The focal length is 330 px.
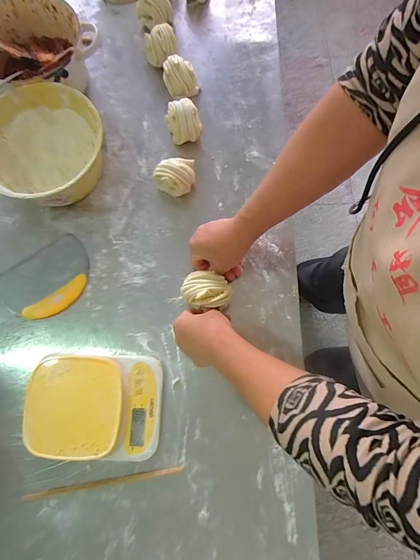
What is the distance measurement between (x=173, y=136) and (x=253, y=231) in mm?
287

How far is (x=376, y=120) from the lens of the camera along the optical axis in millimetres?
319

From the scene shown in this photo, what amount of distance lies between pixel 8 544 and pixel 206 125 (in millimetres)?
734

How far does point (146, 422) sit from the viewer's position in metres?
0.487

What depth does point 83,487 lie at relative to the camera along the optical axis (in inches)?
18.94

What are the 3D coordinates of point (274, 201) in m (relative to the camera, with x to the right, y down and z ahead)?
(0.080, -0.097, 0.406)

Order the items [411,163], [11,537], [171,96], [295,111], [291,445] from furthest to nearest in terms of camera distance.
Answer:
[295,111] → [171,96] → [11,537] → [291,445] → [411,163]

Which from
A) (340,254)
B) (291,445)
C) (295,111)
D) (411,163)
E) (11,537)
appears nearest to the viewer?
(411,163)

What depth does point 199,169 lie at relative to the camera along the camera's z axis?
595 millimetres

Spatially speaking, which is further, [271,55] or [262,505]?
[271,55]

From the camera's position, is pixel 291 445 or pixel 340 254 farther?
pixel 340 254

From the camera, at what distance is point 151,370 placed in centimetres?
50.5

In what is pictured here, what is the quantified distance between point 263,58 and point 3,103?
489 millimetres

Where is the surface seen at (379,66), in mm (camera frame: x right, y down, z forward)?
(149, -188, 288)

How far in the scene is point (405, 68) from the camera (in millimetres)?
267

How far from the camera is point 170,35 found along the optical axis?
2.028ft

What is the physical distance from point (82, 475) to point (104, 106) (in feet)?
2.119

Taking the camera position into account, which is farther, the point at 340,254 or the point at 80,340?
the point at 340,254

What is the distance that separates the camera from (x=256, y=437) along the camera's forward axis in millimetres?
493

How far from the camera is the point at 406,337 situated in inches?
8.43

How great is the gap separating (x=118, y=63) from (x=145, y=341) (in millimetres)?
552

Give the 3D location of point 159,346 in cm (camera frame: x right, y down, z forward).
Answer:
(-8.2, 10.7, 52.5)

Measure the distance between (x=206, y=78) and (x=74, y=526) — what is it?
2.568ft
